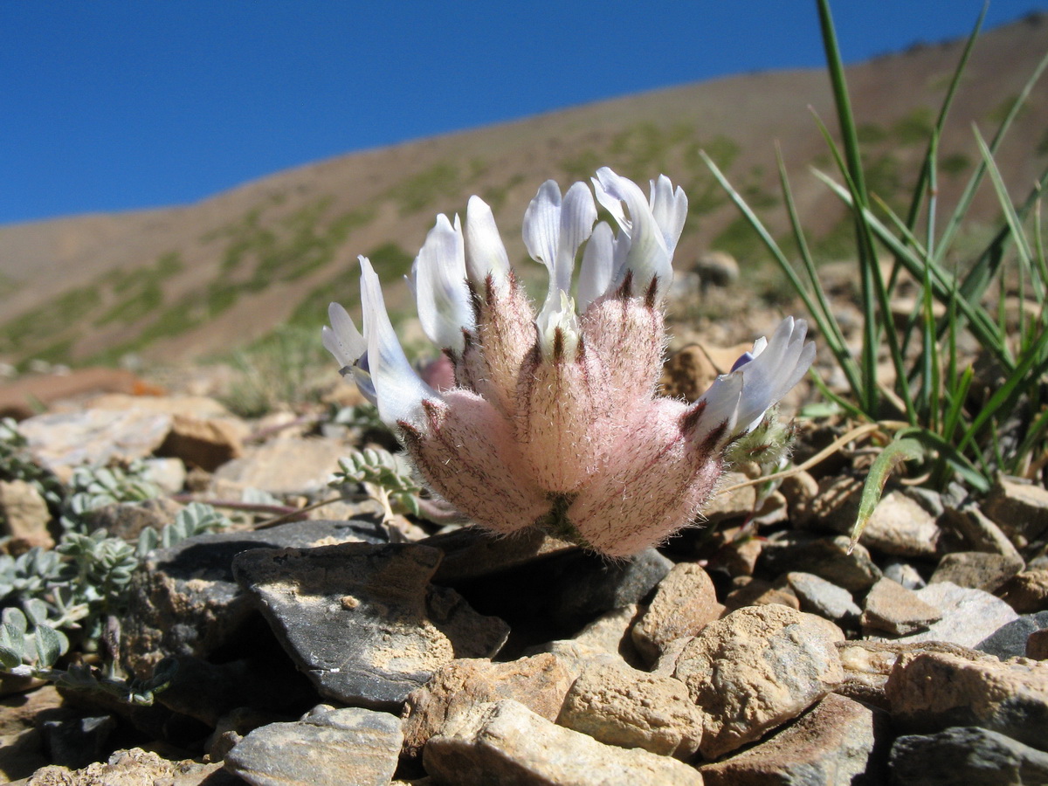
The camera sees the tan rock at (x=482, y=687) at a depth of 95 millimeters.
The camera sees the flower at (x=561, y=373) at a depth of 96 millimeters.
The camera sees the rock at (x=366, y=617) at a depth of 104 millimeters.
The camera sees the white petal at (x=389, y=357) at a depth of 103 millimeters.
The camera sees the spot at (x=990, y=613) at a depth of 112 millimeters.
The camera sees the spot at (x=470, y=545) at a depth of 117 millimeters.
